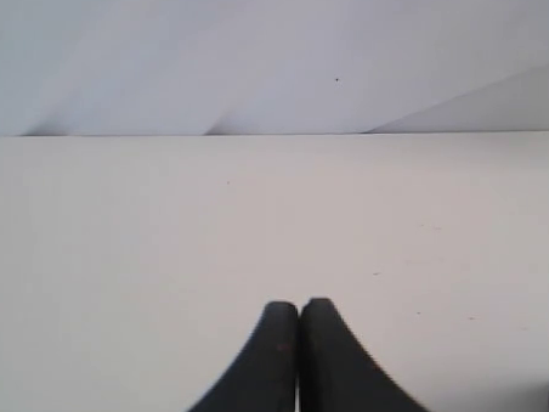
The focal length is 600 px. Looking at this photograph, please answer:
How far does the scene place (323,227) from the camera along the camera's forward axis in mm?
497

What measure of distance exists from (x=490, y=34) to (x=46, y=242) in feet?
1.48

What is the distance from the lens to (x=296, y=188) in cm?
55.5

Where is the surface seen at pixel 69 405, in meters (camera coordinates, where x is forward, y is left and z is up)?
(0.352, 0.118, -0.115)

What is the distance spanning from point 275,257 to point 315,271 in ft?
0.12

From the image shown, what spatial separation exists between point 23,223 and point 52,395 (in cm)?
21.5

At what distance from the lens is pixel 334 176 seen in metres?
0.57

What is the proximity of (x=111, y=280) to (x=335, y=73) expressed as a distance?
31.1cm

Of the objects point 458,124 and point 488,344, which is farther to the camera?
point 458,124

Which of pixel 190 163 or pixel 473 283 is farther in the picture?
pixel 190 163

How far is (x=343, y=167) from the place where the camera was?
0.59m

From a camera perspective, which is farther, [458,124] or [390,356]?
[458,124]

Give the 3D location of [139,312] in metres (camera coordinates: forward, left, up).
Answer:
(0.418, 0.094, -0.074)

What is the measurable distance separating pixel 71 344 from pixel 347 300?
186mm

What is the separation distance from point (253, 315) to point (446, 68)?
0.35 meters

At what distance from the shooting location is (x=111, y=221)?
52.4cm

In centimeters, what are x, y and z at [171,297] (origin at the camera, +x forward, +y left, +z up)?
(43.1, 7.3, -6.5)

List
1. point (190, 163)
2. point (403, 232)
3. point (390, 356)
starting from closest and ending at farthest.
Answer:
1. point (390, 356)
2. point (403, 232)
3. point (190, 163)

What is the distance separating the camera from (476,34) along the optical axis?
0.58 meters

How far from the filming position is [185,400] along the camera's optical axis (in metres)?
0.35

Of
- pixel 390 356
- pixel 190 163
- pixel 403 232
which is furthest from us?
pixel 190 163

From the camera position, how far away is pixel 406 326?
15.40 inches

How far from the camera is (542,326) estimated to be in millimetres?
384
